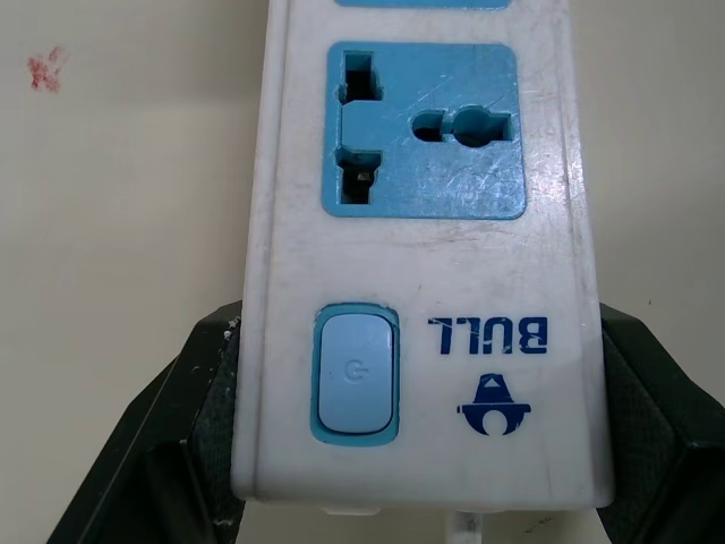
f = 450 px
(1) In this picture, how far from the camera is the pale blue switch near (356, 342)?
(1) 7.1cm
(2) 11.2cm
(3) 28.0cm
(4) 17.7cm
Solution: (1)
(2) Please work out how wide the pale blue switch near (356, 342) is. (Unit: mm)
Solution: 11mm
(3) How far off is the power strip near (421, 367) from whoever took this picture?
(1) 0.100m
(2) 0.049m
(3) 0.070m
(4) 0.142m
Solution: (3)
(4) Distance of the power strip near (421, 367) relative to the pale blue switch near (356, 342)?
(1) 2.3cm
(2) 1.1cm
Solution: (2)
